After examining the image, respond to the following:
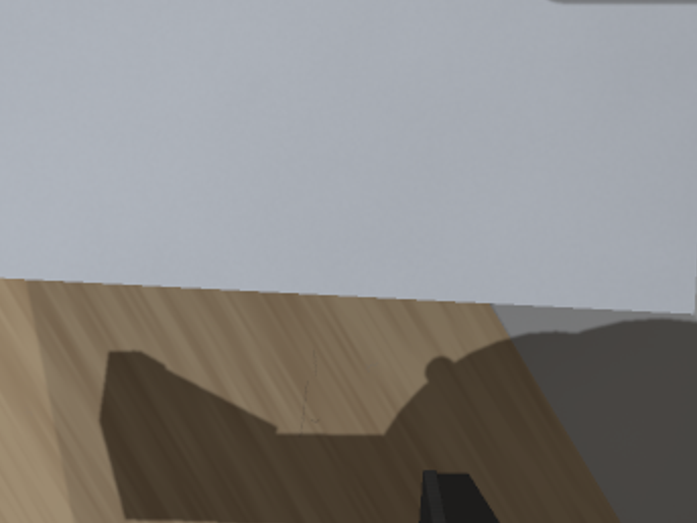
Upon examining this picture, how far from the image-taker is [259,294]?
0.173 m

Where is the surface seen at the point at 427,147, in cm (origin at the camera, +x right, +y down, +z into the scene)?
(1.2, -1.7, 10.9)

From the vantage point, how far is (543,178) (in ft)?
0.359

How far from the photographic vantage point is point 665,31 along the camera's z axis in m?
0.109

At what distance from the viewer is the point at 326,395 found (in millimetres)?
173

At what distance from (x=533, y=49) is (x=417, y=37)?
0.017 metres

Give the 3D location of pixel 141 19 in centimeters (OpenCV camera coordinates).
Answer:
(-3.2, -3.7, 10.9)

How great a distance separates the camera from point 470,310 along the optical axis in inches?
6.82

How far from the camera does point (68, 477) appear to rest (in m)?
0.173

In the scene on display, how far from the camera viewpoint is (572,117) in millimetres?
109

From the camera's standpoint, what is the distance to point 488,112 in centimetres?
10.9
